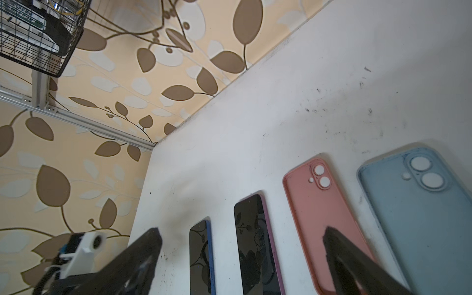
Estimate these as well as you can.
In the comparison of the phone at (261,278) and the pink case at (318,206), the gripper's nearest is the pink case.
The sideways correction needed to align the end effector with the light blue case at (423,215) is 7.1 inches right.
The approach-axis offset between the TCP and the light blue case at (423,215) is 2.1 inches.
